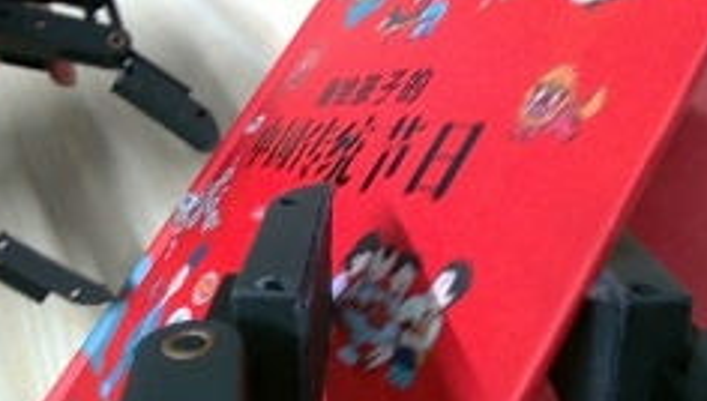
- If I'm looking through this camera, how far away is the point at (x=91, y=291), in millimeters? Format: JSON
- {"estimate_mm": 203}
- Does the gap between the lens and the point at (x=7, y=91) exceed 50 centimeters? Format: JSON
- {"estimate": false}
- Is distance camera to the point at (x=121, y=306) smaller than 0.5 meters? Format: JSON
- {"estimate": true}
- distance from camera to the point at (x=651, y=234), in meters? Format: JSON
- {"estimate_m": 0.153}
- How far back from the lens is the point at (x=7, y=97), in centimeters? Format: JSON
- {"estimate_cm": 33.6}
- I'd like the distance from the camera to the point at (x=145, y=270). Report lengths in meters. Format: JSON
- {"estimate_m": 0.215}
